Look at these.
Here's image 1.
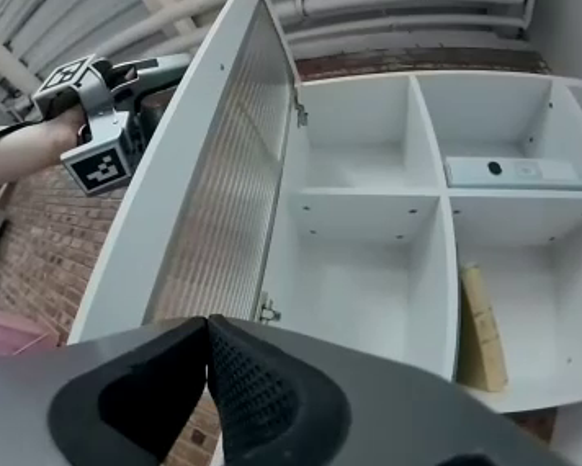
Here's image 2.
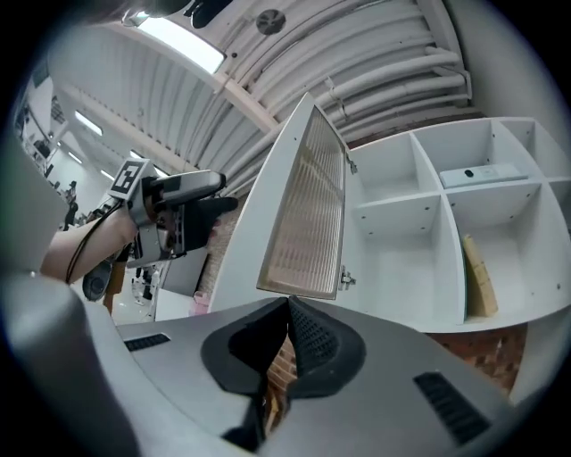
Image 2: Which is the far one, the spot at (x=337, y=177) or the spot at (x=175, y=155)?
The spot at (x=175, y=155) is more distant.
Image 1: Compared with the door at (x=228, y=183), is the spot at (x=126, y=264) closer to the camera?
yes
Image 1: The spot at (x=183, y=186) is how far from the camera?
Looks like 17.1 centimeters.
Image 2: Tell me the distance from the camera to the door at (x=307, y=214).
Close to 24.1 centimeters.
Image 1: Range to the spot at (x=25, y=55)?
Somewhere near 117.1 centimeters.
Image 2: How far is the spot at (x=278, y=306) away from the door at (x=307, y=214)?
Estimated: 17.6 centimeters.
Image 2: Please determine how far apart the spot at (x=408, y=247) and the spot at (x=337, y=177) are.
Just about 39.8 centimeters.
